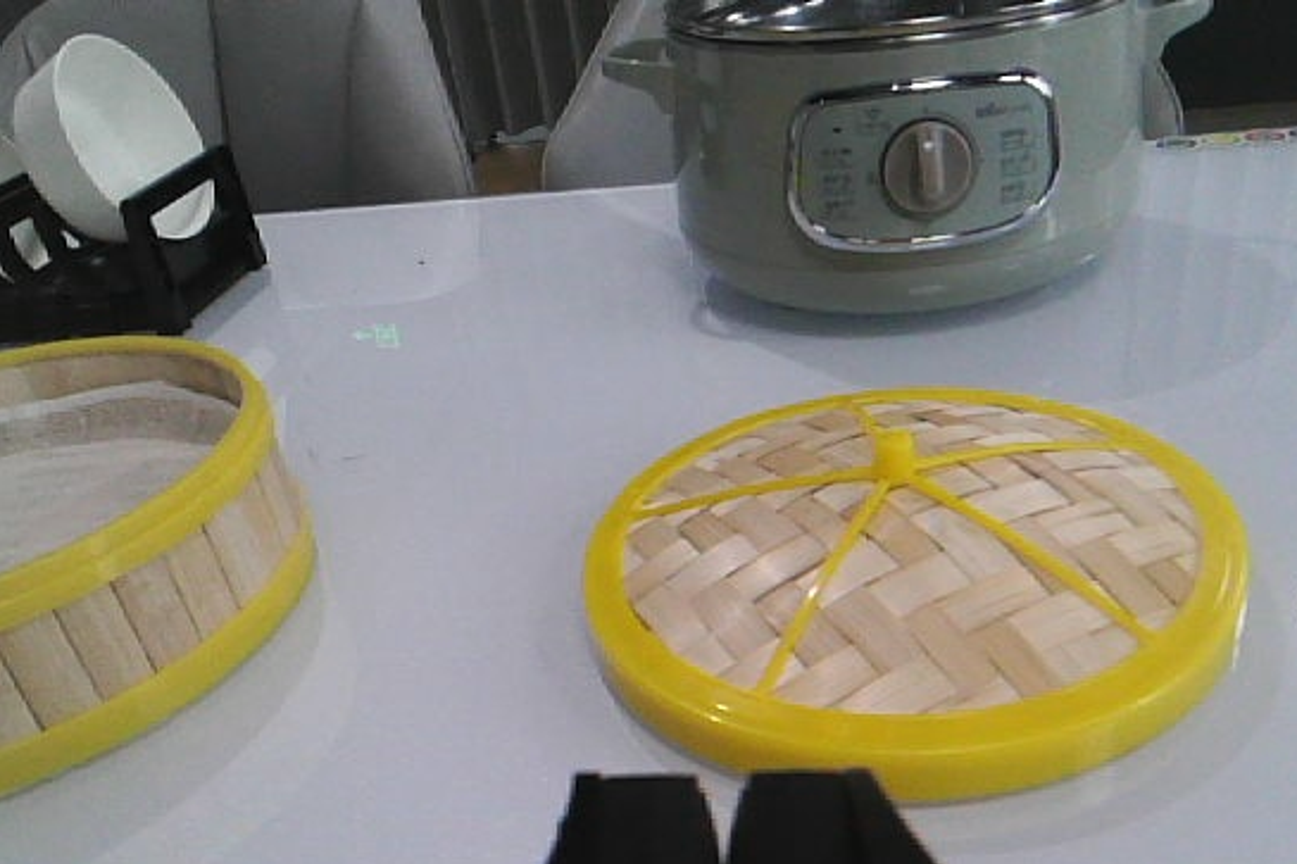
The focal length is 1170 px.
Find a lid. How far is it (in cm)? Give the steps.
Location: (910, 584)
Edge pixels: (586, 595), (1248, 595)
Span in the image = 1248 - 586 = 662 px
Physical span ~ 20.8 cm
Depth = focal length * physical span / span in the image = 1170 * 20.8 / 662 = 36.8 cm
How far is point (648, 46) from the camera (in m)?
0.645
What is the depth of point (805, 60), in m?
0.521
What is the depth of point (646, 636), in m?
0.368
